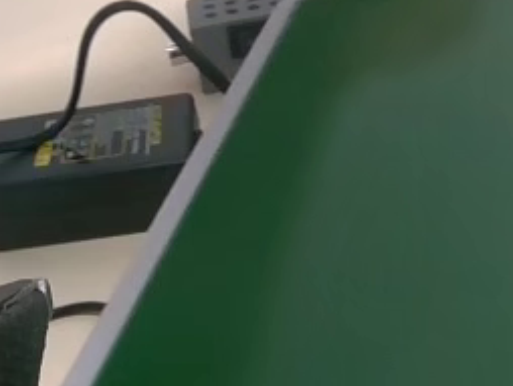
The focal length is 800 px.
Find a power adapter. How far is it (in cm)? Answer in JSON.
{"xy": [93, 182], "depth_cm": 32.6}
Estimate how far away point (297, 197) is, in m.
0.203
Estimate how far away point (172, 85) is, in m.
0.426
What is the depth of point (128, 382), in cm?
16.3
